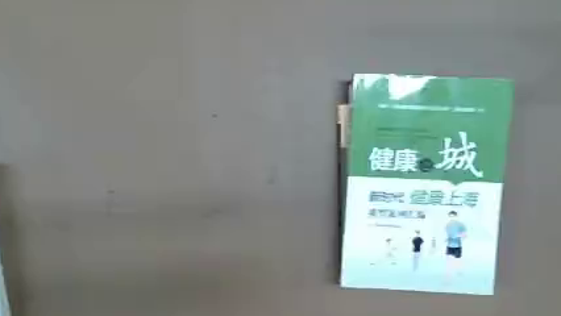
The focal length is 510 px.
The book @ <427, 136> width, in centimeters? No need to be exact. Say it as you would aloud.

Seventeen centimetres.

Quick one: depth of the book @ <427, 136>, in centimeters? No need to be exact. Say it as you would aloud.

Fifty-five centimetres.

